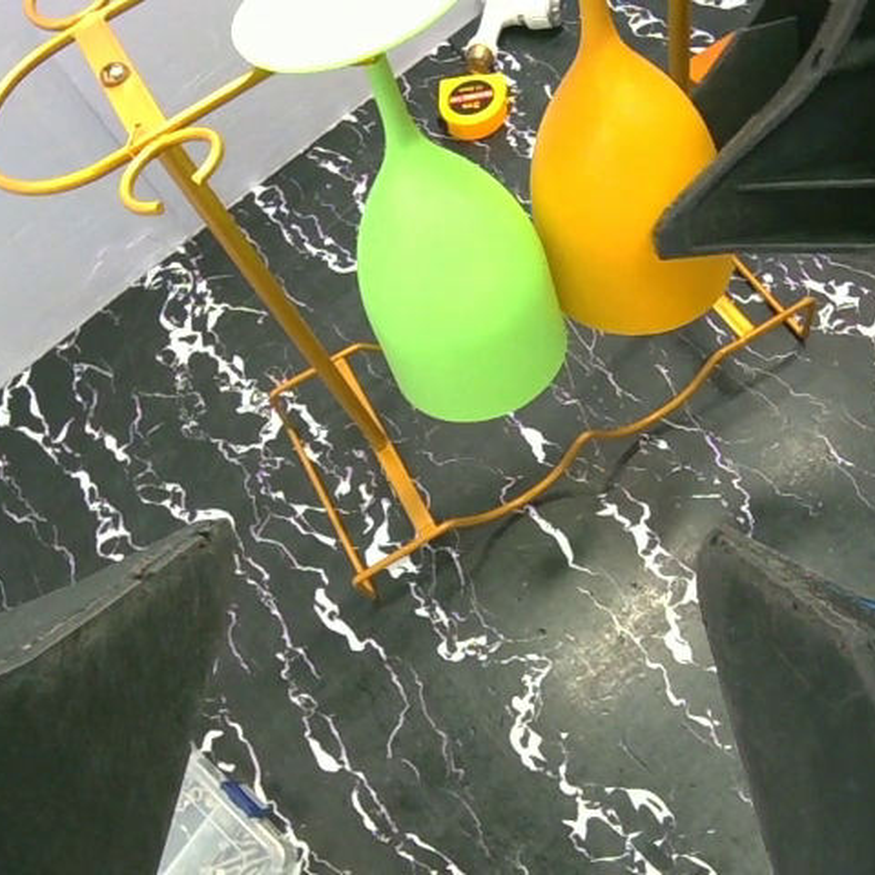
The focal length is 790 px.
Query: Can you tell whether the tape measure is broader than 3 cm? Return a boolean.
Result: true
